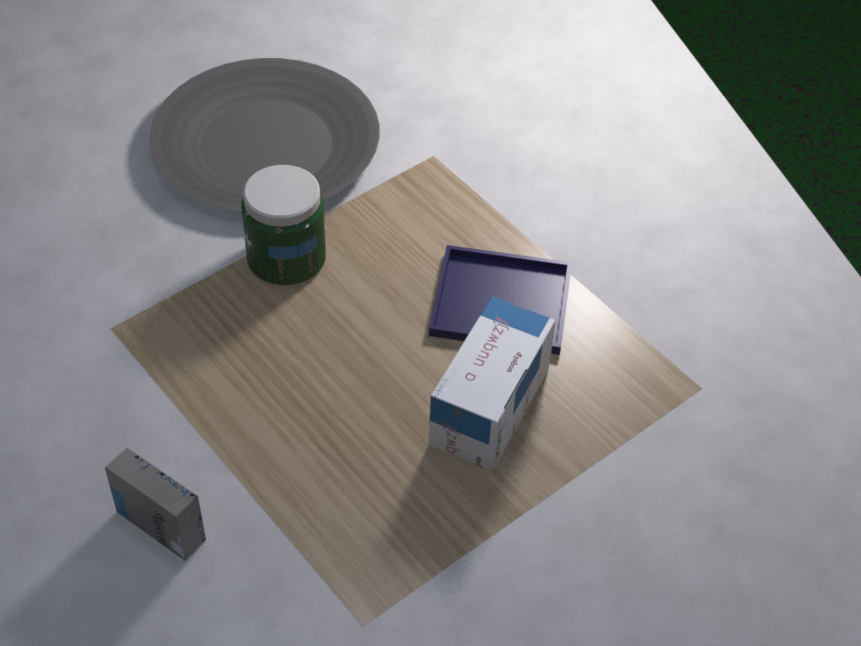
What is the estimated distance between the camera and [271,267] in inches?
54.59

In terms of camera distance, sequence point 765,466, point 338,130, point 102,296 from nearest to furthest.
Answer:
1. point 765,466
2. point 102,296
3. point 338,130

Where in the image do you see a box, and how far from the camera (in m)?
(490, 383), 1.241 m

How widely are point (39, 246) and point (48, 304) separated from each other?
8.3 cm

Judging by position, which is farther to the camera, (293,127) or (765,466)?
(293,127)

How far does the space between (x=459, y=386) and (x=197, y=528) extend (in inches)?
10.31

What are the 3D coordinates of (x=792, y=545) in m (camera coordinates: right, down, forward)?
(0.323, 0.199, 1.230)

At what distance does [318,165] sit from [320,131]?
5.5 cm

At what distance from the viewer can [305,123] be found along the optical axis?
156.9 centimetres

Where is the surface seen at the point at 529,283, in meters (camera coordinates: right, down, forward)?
(0.102, -0.041, 1.420)

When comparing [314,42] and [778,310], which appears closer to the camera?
[778,310]

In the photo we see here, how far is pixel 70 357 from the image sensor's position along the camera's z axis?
1345 millimetres

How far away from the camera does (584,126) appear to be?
5.197 feet

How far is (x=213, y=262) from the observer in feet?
4.697

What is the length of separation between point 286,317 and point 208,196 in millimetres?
178

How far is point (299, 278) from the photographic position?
1403 mm

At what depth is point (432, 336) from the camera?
1373 millimetres

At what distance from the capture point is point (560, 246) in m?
1.460
